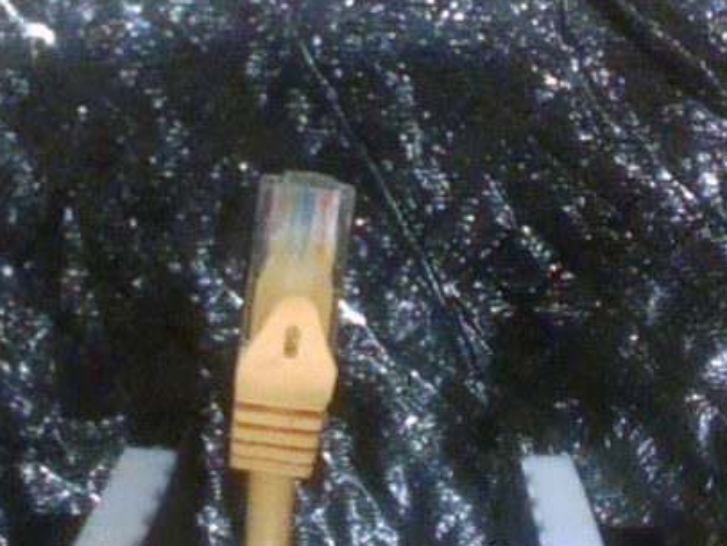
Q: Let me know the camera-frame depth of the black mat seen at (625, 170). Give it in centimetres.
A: 13.9
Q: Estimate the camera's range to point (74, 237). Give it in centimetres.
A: 13.4
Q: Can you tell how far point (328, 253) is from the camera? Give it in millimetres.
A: 128
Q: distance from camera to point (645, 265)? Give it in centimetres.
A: 14.4
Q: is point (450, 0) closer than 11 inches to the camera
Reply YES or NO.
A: YES
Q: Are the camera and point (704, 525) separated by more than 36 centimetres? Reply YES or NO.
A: NO
